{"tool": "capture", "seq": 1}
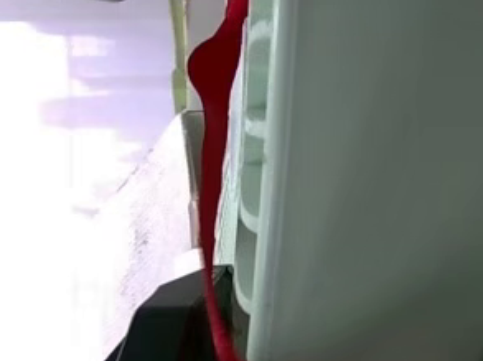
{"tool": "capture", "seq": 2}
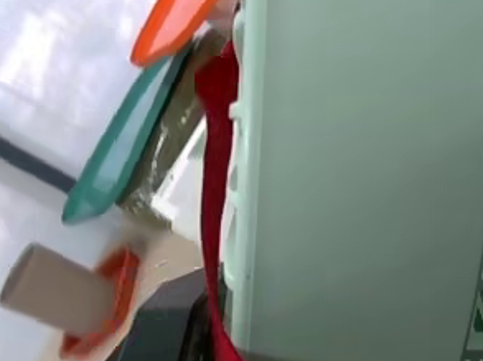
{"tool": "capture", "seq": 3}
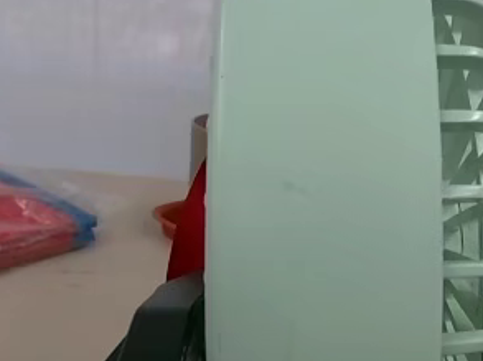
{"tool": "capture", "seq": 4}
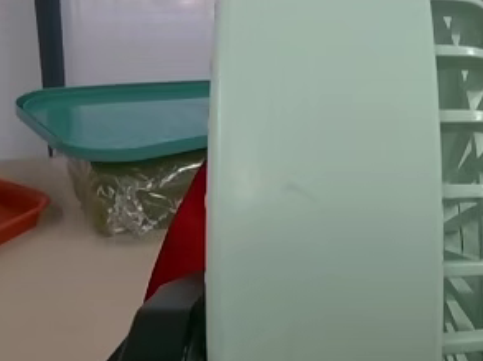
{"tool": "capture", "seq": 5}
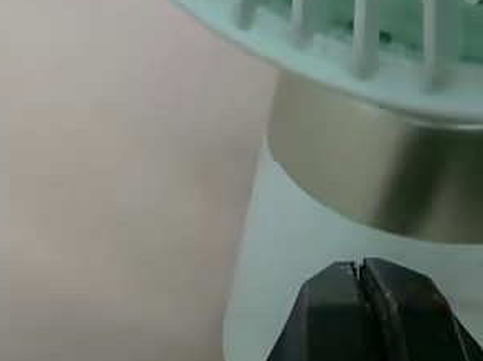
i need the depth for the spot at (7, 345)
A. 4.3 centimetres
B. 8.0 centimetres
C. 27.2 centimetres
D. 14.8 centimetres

D

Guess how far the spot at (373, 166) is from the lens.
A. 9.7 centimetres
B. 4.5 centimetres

A

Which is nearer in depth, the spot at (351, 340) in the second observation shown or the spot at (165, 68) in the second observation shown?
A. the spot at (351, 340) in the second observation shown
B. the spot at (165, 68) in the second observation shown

A

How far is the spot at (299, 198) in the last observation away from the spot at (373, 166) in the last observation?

1.8 centimetres

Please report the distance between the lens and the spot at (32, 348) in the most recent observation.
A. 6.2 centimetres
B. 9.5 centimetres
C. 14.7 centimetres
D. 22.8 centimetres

C

